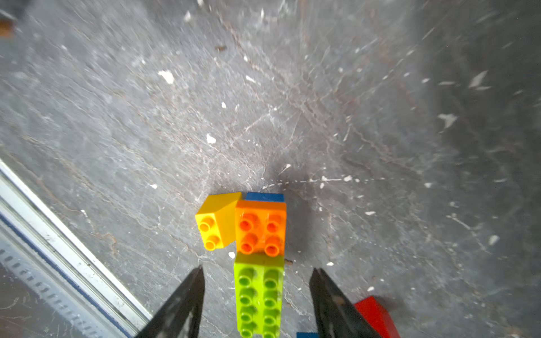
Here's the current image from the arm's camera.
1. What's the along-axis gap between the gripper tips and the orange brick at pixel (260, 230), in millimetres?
28 mm ahead.
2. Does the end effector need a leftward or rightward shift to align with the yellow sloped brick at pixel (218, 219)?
Left, judging by the image.
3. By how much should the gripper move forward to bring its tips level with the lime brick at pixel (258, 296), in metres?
That'd be 0.016 m.
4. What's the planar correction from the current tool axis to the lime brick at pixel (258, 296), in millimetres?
To line the gripper up with the lime brick at pixel (258, 296) in its own frame, it should move 2 mm to the left and 39 mm down.
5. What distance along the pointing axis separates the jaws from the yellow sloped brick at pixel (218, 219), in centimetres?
The yellow sloped brick at pixel (218, 219) is 5.3 cm ahead.
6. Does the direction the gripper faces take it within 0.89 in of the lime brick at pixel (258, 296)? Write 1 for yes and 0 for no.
0
